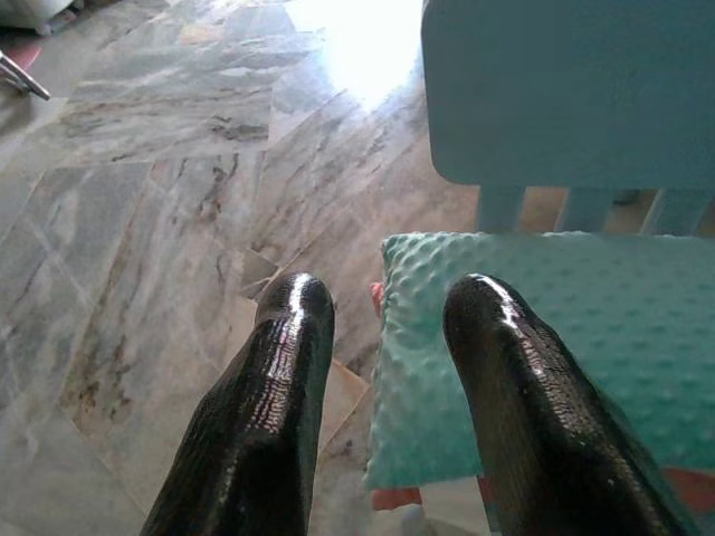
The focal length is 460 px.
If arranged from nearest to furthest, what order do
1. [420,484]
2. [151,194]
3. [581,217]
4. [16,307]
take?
[420,484], [581,217], [16,307], [151,194]

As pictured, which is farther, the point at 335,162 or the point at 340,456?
the point at 335,162

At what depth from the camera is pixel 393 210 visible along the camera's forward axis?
1132 mm

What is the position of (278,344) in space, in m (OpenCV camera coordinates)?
(-0.013, 0.013, 0.073)

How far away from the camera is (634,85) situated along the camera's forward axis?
0.403 meters

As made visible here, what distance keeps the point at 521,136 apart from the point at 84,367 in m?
0.951

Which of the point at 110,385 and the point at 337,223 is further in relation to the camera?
the point at 337,223

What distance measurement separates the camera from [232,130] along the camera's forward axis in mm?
1371

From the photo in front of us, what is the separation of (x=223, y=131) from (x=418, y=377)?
119.4 centimetres

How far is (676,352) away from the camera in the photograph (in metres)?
0.352

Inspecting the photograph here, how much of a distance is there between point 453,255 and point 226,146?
1054mm

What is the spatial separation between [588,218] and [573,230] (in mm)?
20

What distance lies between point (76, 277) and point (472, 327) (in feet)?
4.008

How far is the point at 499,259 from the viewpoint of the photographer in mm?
438

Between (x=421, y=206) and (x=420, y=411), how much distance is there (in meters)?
0.806

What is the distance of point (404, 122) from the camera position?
1.331 metres

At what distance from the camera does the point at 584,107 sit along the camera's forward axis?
0.420 meters

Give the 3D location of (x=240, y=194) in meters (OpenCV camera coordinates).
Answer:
(-0.319, -0.184, 1.205)

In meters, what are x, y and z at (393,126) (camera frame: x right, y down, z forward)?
(0.095, -0.400, 1.324)

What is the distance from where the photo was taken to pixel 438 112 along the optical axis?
0.437 meters

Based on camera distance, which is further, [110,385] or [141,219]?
[141,219]

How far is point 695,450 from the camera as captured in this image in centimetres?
33.9

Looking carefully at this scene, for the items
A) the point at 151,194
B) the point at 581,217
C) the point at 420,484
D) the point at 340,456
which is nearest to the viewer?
the point at 420,484
